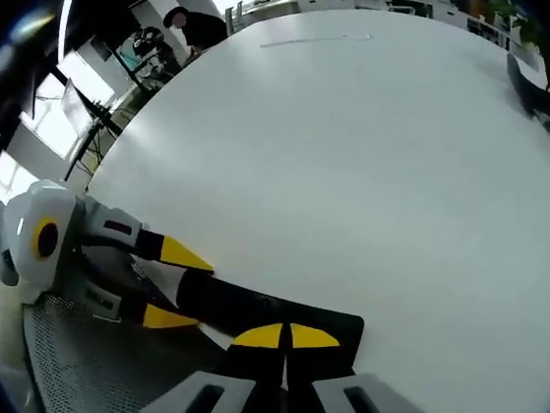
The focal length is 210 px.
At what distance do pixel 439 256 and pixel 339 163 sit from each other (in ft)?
0.389

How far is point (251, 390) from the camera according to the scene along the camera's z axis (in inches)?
1.72

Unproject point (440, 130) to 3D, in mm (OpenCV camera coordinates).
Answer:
(175, -87, 160)

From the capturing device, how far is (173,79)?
65.8cm

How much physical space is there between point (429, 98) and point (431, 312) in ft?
0.816

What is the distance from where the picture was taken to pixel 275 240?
16.9 centimetres

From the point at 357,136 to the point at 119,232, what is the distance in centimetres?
23.5

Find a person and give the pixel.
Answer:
(189, 25)

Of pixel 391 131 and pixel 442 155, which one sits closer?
pixel 442 155

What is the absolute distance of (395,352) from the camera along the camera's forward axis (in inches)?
3.78

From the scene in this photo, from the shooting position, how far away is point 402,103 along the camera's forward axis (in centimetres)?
19.3

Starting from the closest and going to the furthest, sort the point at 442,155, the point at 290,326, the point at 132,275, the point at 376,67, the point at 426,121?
the point at 290,326
the point at 442,155
the point at 426,121
the point at 132,275
the point at 376,67

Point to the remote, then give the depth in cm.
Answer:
(252, 307), 13.6 cm

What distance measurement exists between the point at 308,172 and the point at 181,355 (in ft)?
0.661

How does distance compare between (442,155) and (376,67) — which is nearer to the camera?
(442,155)

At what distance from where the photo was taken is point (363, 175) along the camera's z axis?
168mm

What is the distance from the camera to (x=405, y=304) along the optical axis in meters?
0.110

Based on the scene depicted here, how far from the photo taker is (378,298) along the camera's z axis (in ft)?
0.392

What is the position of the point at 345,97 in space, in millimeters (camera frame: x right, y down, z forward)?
(88, -141, 228)
